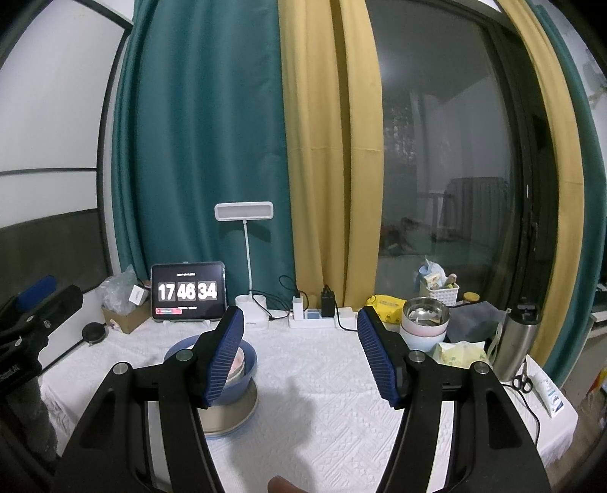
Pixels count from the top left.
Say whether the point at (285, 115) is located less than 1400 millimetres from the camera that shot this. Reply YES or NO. YES
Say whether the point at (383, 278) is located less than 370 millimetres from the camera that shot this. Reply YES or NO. NO
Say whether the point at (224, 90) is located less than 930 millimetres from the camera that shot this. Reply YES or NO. YES
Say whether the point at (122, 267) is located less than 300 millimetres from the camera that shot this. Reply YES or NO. NO
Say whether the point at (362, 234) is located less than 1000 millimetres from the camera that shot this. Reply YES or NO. YES
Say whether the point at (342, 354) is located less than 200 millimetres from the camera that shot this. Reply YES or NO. NO
